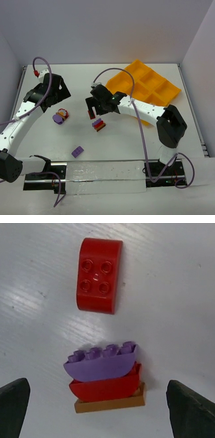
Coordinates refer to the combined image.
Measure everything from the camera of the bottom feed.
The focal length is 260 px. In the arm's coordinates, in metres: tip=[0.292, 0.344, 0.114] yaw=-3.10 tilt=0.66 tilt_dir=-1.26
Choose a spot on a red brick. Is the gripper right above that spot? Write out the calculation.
Red brick: pixel (99, 275)
Going straight down, the gripper lands at: (118, 355)
Offset right in the image ≈ -0.017 m
Offset up in the image ≈ 0.065 m
Image right, in the arm's axes = (cos(yaw), sin(yaw)) = (cos(-3.10), sin(-3.10)) = (-0.999, -0.042)
Image up, in the arm's axes = (-sin(yaw), cos(yaw)) = (0.042, -0.999)
Move = offset right · image right + offset up · image up = -0.017 · (-0.999, -0.042) + 0.065 · (0.042, -0.999) = (0.020, -0.064) m
Goal = tip + move = (0.292, 0.344) + (0.020, -0.064) = (0.312, 0.280) m
Distance to move = √(0.020² + (-0.064)²) = 0.067 m
Lined up (within 0.02 m)? 0.067 ≥ 0.02, so no
